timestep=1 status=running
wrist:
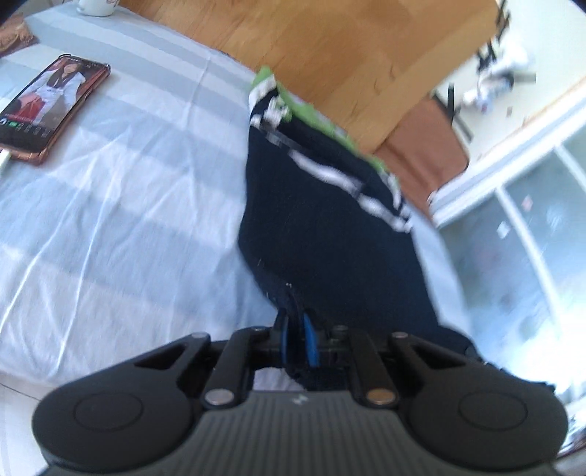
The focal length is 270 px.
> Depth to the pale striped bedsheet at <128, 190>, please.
approx. 0.173 meters
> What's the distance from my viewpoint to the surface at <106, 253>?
approx. 0.143 meters
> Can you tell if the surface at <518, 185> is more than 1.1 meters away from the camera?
no
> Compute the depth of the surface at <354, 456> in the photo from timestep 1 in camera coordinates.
approx. 0.041 meters
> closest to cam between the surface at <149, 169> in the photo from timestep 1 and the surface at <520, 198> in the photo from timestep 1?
the surface at <149, 169> in the photo from timestep 1
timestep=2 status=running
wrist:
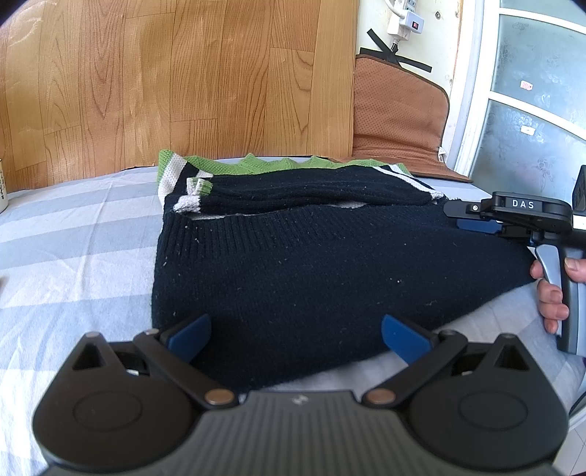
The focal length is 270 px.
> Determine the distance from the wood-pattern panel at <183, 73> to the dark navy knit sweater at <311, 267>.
approx. 0.408 meters
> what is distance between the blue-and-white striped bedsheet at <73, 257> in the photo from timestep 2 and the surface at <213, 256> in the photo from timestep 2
approx. 0.146 meters
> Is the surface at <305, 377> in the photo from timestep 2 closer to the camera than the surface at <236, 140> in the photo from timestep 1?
yes
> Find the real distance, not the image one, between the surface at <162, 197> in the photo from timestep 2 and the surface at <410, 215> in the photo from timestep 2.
approx. 0.262 meters
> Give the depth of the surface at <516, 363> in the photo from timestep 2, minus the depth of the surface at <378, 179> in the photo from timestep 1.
-0.421 meters
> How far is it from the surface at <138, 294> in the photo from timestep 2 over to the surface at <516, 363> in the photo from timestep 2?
approx. 0.212 meters
